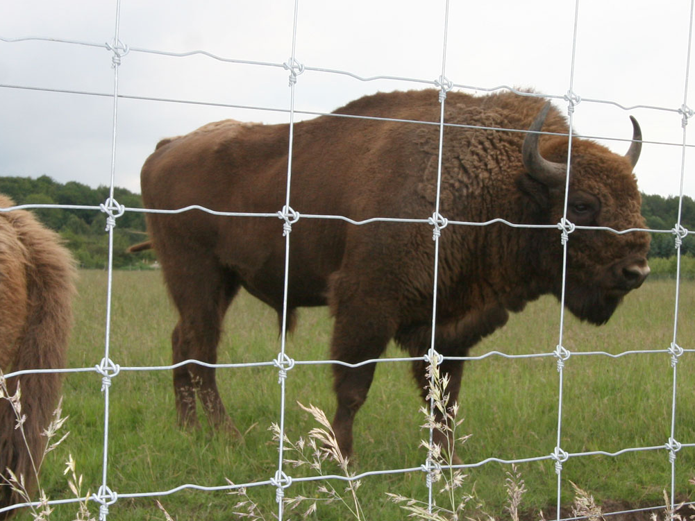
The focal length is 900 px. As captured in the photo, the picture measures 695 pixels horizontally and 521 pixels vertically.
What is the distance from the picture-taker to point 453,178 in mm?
4890

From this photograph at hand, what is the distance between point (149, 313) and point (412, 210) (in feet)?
14.6

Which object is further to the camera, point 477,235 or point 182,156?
point 182,156

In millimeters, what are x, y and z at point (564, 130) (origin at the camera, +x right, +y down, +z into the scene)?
(1270, -762, 5194)

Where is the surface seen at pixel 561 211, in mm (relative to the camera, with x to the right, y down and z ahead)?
(1179, -272, 4887)

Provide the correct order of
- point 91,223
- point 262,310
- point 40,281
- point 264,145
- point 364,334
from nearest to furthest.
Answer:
point 91,223 < point 40,281 < point 364,334 < point 264,145 < point 262,310

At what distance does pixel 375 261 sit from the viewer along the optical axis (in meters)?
4.81

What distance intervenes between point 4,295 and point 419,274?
245cm

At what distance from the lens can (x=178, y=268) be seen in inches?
241

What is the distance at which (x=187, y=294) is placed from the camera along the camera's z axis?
6.06m

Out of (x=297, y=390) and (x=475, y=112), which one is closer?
(x=475, y=112)

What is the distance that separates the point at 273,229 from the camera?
5545mm

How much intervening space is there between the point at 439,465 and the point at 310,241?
315cm

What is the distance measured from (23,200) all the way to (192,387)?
2.67 metres

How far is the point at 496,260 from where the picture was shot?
16.2 ft

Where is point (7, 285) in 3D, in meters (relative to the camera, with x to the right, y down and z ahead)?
(-1.00, 0.08, 2.74)

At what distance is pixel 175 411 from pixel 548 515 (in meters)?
2.53

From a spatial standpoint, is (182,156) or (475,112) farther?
(182,156)

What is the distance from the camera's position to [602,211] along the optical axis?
4.68 metres

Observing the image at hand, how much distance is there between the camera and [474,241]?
16.2ft

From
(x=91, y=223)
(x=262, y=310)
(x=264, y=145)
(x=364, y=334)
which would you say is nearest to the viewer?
(x=91, y=223)

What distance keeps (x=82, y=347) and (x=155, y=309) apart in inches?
62.8

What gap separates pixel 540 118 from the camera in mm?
4127
